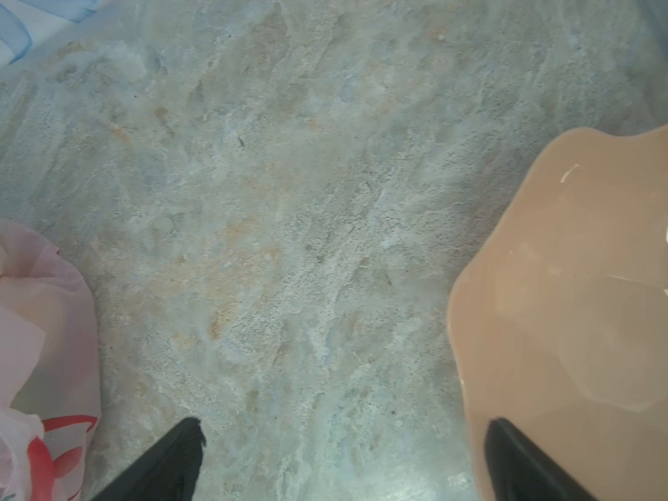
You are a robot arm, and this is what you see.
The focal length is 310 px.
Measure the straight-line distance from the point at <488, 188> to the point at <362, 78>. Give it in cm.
12.8 centimeters
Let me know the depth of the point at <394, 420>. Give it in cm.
22.4 centimeters
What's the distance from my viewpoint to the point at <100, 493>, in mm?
66 millimeters
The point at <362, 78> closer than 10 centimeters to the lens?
no
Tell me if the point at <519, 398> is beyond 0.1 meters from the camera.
yes
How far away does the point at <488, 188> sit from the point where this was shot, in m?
0.227 meters
